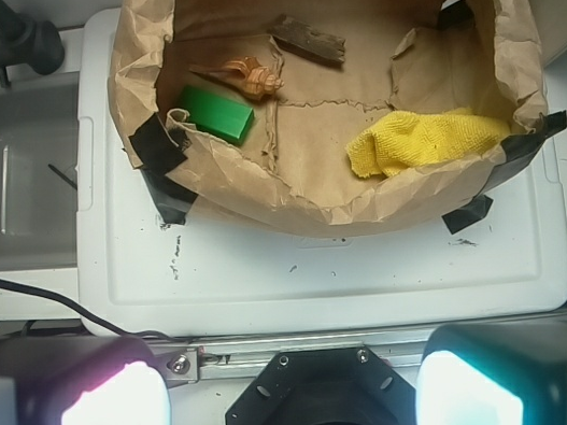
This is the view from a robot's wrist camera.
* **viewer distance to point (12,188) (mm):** 377
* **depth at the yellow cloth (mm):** 263
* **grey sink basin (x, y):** (15,185)
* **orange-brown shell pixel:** (245,75)
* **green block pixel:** (214,113)
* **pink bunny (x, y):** no pink bunny in view
